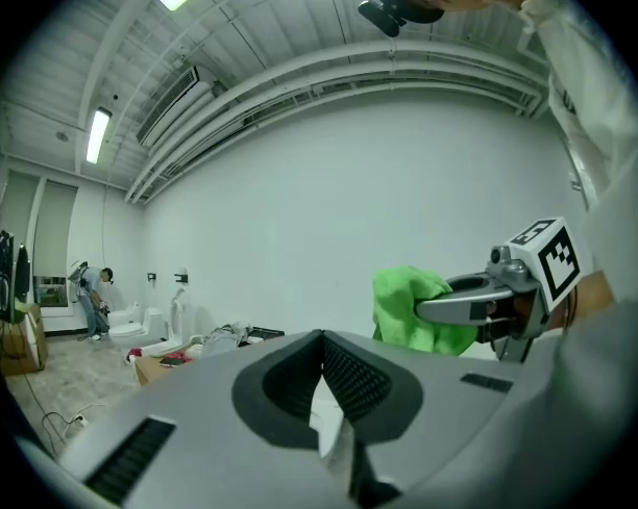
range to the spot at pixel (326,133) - 1069 millimetres
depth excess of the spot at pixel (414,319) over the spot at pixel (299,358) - 80 millimetres
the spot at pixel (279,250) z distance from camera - 1104 millimetres
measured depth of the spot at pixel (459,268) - 747 millimetres
